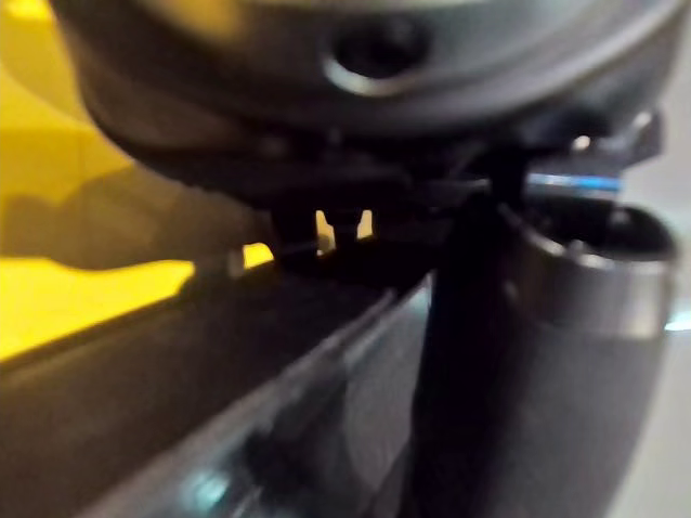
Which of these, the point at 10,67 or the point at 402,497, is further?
the point at 402,497

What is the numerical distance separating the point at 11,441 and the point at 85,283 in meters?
0.05

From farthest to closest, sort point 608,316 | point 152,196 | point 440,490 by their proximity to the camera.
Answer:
point 152,196
point 440,490
point 608,316

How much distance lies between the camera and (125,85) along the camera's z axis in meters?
0.05

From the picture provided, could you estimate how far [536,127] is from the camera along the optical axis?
0.05 metres

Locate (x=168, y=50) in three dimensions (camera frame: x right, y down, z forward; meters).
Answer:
(-0.021, -0.025, 0.042)

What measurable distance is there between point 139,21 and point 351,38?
2.5cm

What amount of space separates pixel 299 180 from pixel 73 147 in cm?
5.3

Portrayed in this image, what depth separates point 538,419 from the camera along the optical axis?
48 mm

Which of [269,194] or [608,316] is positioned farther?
[269,194]

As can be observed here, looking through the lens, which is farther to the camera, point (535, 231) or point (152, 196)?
point (152, 196)

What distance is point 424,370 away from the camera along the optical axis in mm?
68

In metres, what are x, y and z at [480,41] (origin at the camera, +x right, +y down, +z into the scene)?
(0.016, -0.026, 0.039)

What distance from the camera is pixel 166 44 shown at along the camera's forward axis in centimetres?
4.1

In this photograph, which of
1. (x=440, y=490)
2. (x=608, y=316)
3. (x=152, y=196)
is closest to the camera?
(x=608, y=316)

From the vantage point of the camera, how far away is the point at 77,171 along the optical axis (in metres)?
0.07

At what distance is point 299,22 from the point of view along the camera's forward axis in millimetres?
41

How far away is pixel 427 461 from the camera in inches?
2.60

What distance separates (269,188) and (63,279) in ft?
0.17

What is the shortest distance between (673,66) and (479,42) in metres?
0.03

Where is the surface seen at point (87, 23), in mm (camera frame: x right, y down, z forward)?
(-32, -29, 42)

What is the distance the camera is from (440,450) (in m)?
0.06
